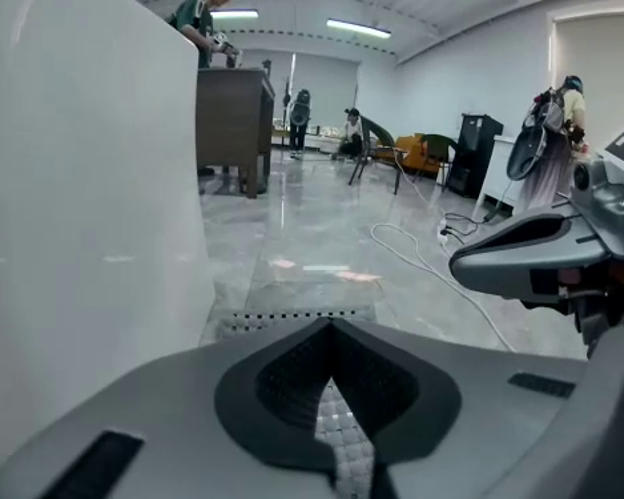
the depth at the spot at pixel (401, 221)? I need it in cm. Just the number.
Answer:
113.2
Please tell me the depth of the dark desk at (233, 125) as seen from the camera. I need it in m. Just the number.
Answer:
0.968
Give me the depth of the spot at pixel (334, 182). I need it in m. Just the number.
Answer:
1.828
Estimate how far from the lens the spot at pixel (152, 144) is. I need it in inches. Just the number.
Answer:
8.4
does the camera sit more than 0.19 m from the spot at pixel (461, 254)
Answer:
nope
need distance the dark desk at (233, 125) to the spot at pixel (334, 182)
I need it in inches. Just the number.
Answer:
42.9
